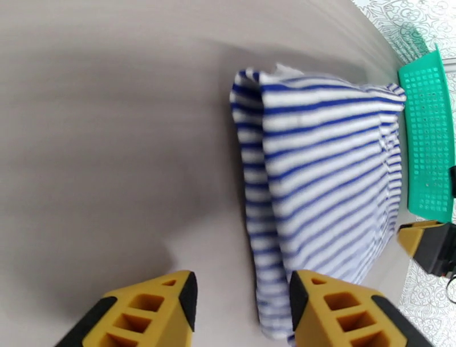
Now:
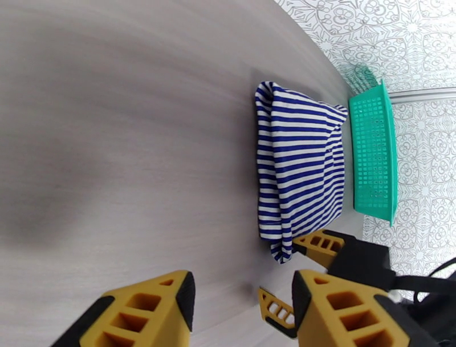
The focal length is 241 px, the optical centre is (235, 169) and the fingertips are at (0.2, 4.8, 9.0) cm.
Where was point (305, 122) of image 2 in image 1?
[342, 121]
